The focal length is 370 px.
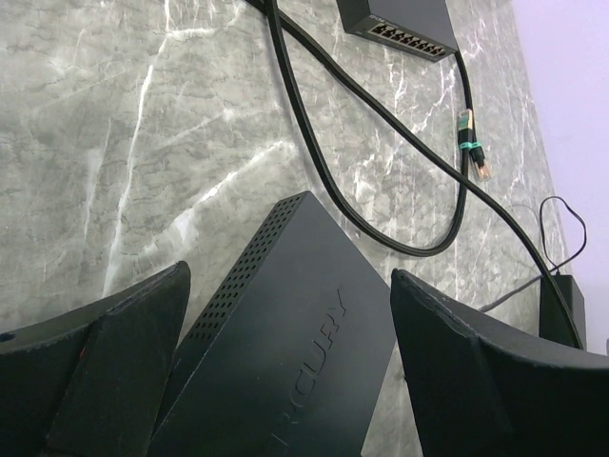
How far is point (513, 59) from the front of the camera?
634 mm

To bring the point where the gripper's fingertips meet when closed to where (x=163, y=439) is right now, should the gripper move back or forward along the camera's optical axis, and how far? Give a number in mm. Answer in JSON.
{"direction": "back", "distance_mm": 32}

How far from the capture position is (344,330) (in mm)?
183

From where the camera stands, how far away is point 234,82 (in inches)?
7.85

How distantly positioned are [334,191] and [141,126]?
0.365 ft

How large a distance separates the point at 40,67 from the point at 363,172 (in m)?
0.191

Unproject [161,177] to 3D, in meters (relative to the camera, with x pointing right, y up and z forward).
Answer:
(-0.062, 0.023, 0.162)

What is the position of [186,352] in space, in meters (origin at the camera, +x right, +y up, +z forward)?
(-0.044, -0.046, 0.141)

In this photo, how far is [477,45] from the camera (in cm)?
50.7

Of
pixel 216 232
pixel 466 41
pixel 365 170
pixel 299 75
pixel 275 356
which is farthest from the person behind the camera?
pixel 466 41

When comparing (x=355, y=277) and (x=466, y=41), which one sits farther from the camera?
(x=466, y=41)

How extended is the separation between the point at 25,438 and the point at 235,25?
208mm

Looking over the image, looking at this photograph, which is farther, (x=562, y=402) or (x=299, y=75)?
(x=299, y=75)

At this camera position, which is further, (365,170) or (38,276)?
(365,170)

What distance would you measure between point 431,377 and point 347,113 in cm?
20.6

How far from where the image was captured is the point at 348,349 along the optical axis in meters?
0.183

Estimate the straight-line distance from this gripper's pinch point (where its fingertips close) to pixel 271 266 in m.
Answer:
0.014

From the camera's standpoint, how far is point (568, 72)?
0.661 m

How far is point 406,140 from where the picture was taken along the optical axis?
30.4cm

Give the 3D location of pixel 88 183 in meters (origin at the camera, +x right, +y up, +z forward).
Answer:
(-0.082, 0.018, 0.141)

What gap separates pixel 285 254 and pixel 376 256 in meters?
0.108

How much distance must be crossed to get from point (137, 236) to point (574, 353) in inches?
5.69

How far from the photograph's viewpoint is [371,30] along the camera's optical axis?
0.291 metres

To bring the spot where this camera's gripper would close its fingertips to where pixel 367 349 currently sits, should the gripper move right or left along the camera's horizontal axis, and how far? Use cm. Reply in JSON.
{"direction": "right", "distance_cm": 3.9}

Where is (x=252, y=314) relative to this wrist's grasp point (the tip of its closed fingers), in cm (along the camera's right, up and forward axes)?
(-1.4, -1.6, 0.1)

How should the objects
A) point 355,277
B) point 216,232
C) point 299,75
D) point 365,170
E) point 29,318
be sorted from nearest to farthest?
point 29,318
point 216,232
point 355,277
point 299,75
point 365,170

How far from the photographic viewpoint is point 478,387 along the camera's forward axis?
0.074 meters
